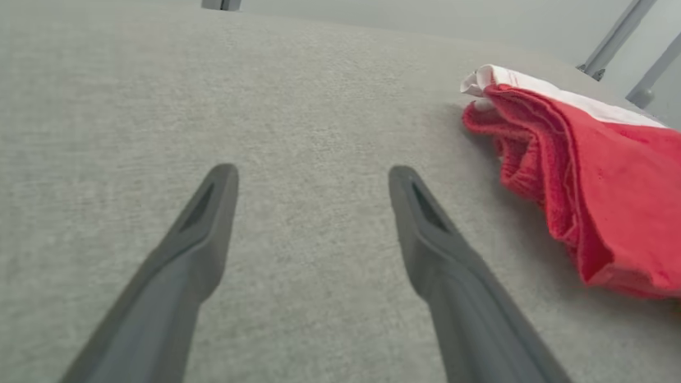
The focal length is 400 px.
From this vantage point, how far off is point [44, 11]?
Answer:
Maybe 0.23 metres.
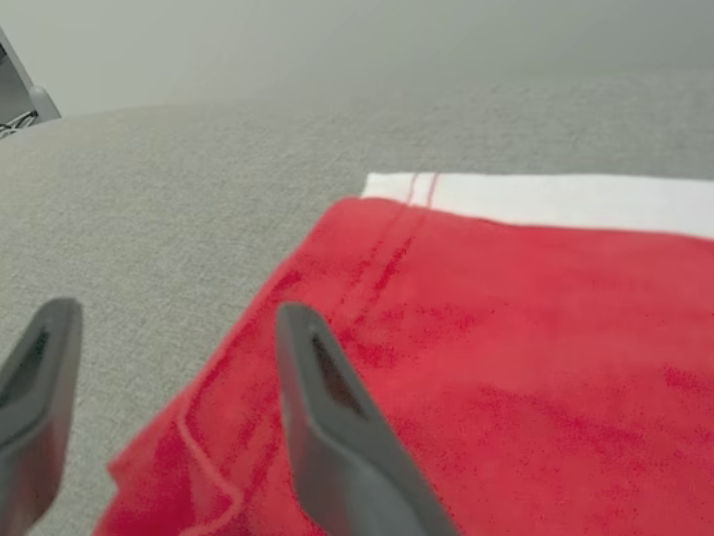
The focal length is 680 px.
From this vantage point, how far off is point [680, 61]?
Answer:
Maybe 0.59 metres.
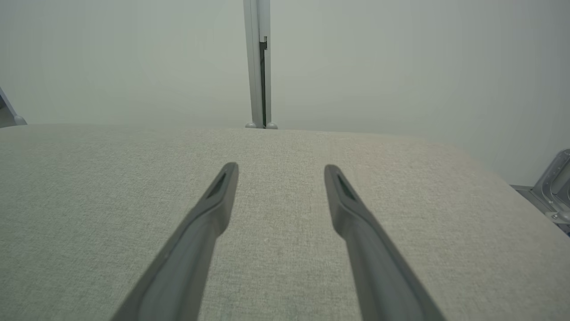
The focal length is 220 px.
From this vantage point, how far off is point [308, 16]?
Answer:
Maybe 0.57 metres.
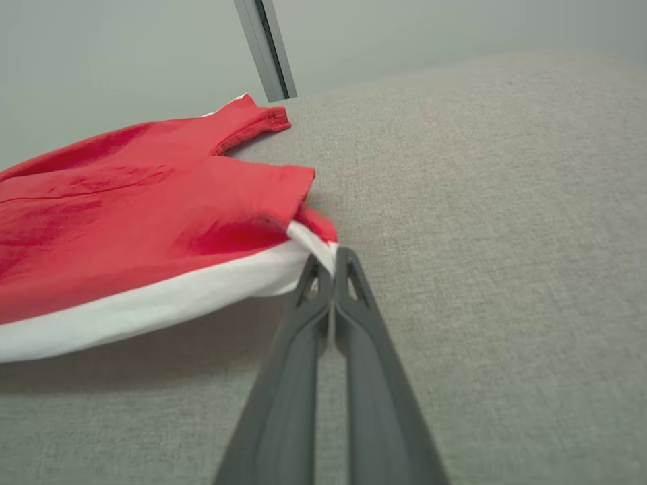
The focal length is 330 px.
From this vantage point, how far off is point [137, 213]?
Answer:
Maybe 0.22 metres.
